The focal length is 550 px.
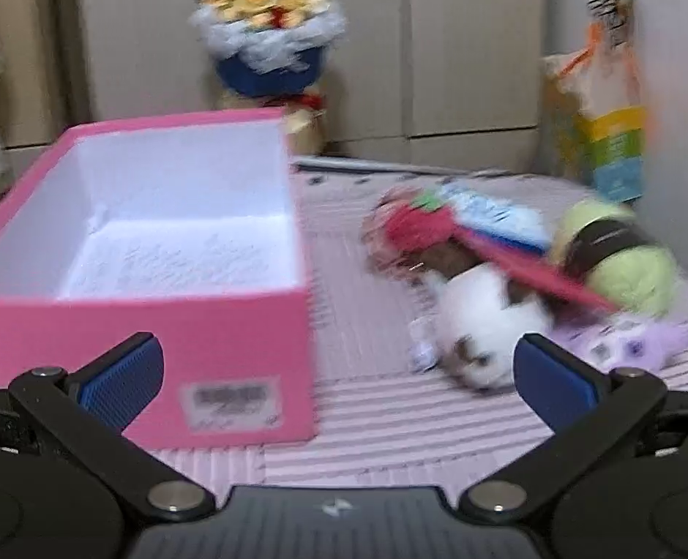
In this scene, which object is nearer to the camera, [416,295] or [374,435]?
[374,435]

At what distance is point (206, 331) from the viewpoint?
25.1 centimetres

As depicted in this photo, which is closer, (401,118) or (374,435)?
(374,435)

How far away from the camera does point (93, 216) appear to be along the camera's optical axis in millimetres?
506

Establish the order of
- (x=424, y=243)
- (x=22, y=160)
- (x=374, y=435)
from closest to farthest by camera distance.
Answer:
(x=374, y=435) < (x=424, y=243) < (x=22, y=160)

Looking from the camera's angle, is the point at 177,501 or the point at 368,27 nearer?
the point at 177,501

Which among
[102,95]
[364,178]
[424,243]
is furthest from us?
[102,95]

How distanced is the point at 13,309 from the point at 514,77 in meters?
1.242

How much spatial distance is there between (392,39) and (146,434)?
3.472ft

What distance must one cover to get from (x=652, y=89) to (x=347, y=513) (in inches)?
38.68

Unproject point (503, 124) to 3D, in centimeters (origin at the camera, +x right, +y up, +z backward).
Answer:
(39.7, 37.6, -127.6)

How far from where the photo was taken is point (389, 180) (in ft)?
2.133

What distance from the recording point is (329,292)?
447 millimetres

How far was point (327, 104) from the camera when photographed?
3.857 ft

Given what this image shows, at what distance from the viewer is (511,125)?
1.281m

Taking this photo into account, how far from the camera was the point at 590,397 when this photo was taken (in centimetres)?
9.7

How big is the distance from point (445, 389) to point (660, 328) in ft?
0.507

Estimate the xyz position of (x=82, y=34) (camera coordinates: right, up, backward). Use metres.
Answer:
(-0.570, 0.515, -0.997)

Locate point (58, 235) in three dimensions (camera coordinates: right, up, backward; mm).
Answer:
(-244, 32, -422)

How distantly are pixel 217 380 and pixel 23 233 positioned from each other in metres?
0.207

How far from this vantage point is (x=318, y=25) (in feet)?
2.782

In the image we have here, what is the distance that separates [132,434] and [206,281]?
0.177 m

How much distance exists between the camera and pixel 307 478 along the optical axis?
0.289 m
